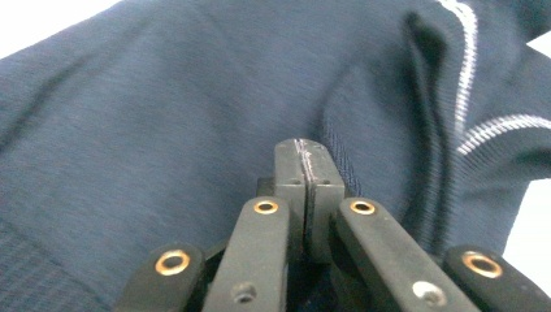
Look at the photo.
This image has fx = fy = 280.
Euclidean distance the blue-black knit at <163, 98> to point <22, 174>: 69 millimeters.
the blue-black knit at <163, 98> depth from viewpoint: 153 millimeters.
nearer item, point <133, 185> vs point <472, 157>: Point <133, 185>.
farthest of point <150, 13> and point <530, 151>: Point <150, 13>.
